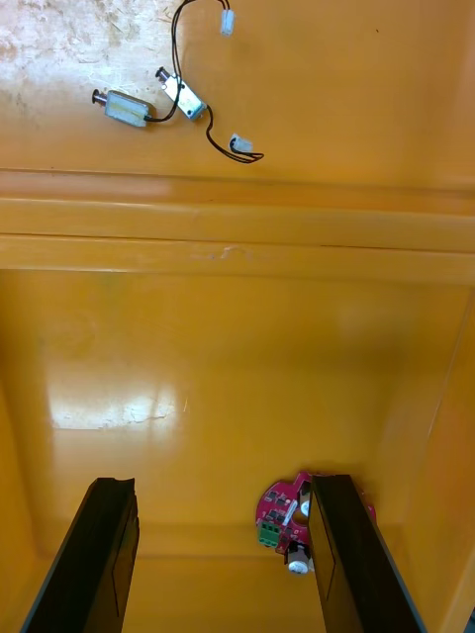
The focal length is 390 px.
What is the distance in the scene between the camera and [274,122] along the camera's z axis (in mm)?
201

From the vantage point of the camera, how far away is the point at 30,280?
0.765ft

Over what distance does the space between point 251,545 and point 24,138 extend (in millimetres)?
336

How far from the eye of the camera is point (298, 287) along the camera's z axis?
236 mm

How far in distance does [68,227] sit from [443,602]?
1.083 feet

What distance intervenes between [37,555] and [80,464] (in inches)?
4.06

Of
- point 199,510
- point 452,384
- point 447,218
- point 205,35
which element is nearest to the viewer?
point 447,218

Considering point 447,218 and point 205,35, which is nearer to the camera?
point 447,218

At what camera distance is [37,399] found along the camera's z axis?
26.7 cm

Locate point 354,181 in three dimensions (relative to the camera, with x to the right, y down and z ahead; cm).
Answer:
(6.9, -6.9, 21.2)

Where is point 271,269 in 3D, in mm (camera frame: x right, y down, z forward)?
(18, -16, 164)

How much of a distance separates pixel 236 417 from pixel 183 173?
165mm

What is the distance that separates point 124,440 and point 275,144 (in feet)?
0.725

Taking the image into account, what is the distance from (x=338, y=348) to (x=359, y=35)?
173 mm

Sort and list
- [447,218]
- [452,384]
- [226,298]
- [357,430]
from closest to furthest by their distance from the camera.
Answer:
1. [447,218]
2. [226,298]
3. [452,384]
4. [357,430]

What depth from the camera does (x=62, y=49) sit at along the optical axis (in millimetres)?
187

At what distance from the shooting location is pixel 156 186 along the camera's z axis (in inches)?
7.68

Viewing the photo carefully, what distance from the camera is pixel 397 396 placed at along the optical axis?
0.268 m

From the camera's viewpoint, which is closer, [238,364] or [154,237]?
[154,237]

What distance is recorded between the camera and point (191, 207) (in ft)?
0.505

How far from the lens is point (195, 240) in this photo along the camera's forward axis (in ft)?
0.521

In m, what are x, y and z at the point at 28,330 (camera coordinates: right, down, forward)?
(-0.127, 0.015, 0.246)

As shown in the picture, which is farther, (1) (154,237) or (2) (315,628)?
(2) (315,628)
